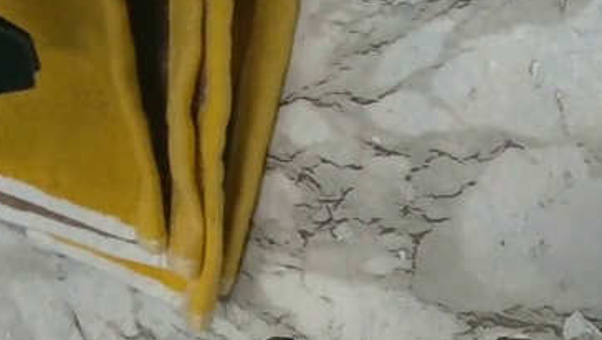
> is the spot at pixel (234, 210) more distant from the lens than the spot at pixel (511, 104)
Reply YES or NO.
YES
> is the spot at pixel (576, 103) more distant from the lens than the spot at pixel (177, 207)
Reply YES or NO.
NO
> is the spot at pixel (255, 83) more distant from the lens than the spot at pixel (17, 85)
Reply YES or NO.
YES
